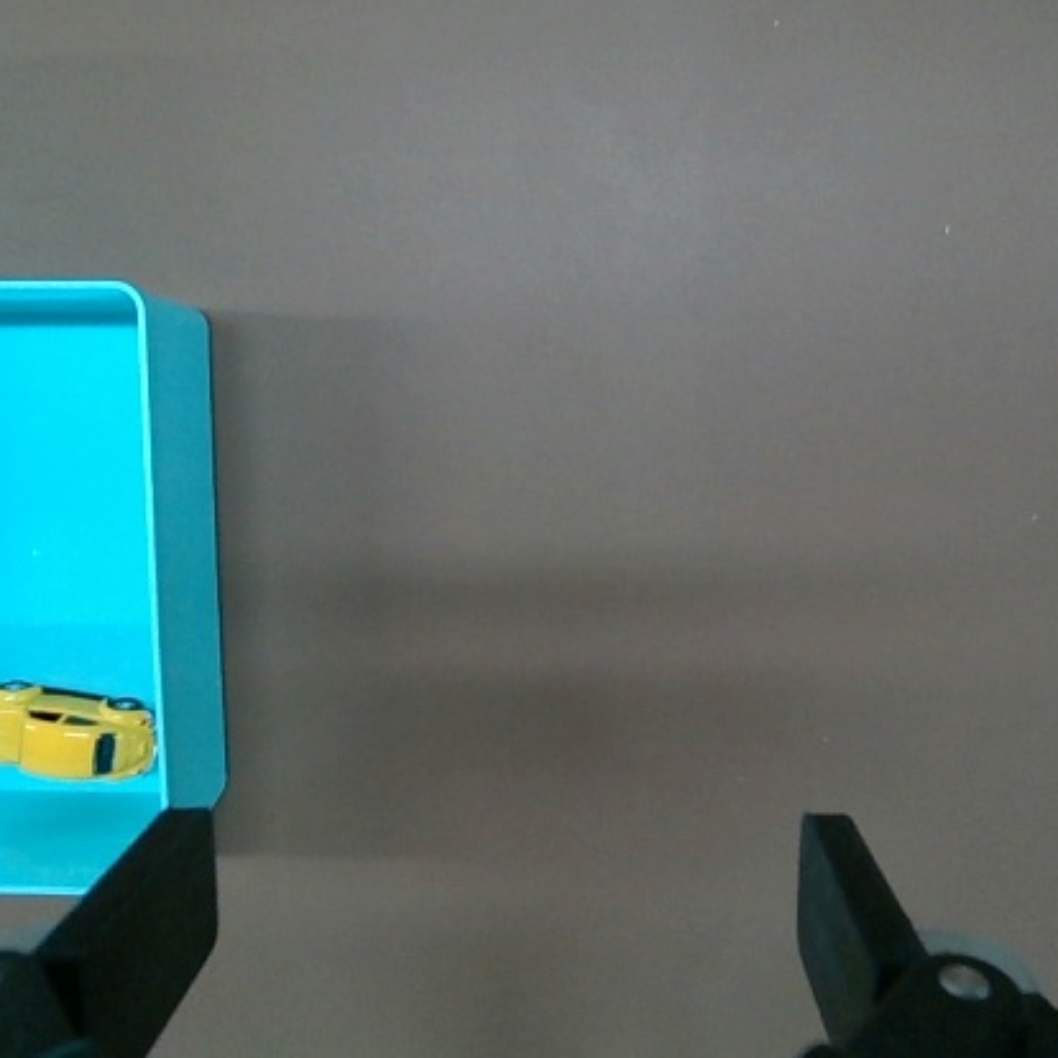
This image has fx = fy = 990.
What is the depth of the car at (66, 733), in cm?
56.9
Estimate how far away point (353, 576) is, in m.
0.60
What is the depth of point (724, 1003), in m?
0.63
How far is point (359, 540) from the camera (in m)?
0.60
